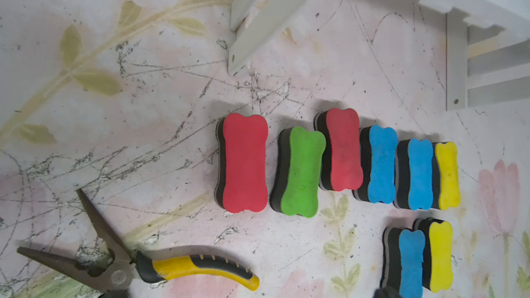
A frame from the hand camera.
Compute the depth of the red eraser located at <240, 132> in camera coordinates. [metres]
=> 0.199 meters
Width across the red eraser located at <240, 132>, please. [metres]
=> 0.036 meters
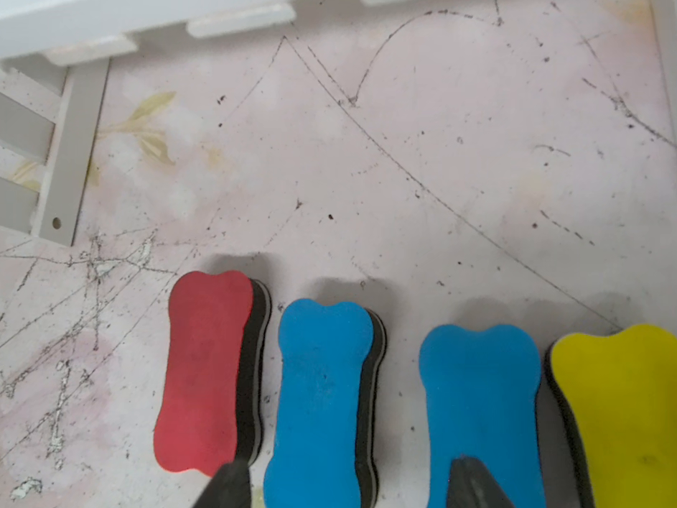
Compute the depth of the blue-topped eraser located at <477, 368> in camera coordinates. [metres]
=> 0.159 meters
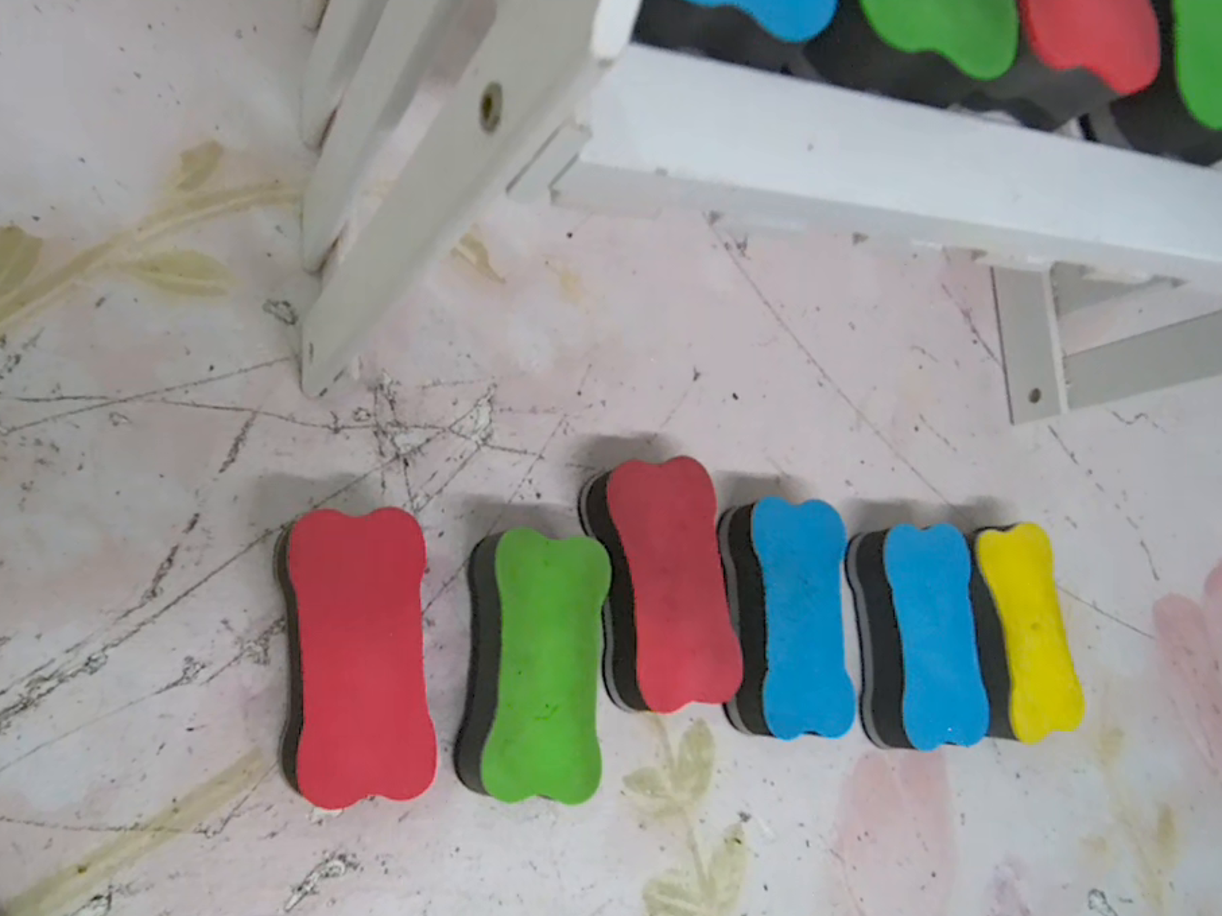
Compute the depth of the red bone-shaped whiteboard eraser located at <364, 746> in camera coordinates. [metres]
=> 0.233 meters
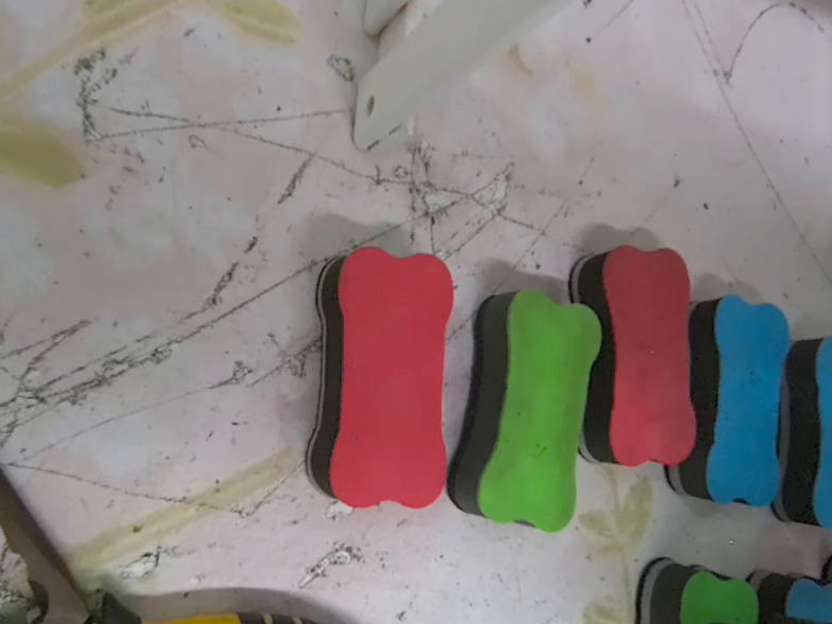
Compute the depth of the red eraser located at <384, 299> in camera coordinates. [metres]
=> 0.211 meters
